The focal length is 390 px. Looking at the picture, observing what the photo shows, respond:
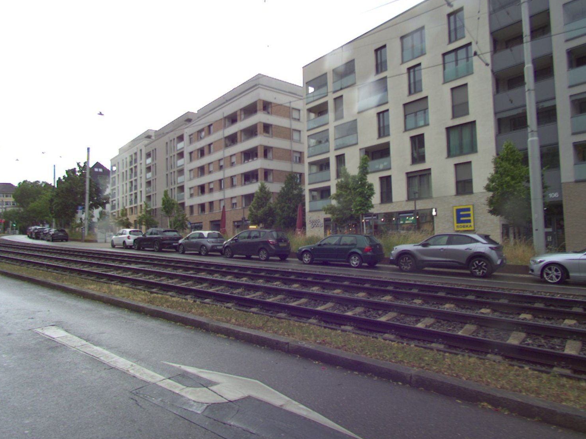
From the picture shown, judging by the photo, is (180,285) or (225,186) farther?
(225,186)

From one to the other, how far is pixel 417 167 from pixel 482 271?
19.7 m

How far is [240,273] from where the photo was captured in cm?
1416

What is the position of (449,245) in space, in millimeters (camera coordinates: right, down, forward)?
(5750, 930, 14890)

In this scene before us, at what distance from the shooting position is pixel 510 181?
1982 centimetres

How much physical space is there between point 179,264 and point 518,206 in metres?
16.3

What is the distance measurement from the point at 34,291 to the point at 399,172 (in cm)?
2986

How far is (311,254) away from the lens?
18.3 m

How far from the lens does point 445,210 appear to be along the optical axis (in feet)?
101

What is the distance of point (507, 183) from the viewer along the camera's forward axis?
782 inches

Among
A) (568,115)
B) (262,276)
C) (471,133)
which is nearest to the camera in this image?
(262,276)

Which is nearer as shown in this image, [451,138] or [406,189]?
[451,138]

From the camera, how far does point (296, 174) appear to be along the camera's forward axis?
5290 cm

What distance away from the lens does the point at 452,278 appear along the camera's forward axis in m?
14.7

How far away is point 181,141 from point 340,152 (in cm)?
3907

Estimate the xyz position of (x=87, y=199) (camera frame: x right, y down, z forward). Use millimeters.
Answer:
(-24253, -2320, 44900)

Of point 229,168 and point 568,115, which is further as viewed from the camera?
point 229,168

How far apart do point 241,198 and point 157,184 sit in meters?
29.6

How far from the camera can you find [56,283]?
31.3 ft

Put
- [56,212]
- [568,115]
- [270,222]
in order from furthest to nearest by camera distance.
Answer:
[56,212]
[270,222]
[568,115]

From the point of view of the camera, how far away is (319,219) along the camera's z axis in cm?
4093

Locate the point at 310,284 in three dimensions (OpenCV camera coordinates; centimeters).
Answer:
(45, 167, 1045)

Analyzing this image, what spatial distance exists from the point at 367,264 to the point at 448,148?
60.0 ft
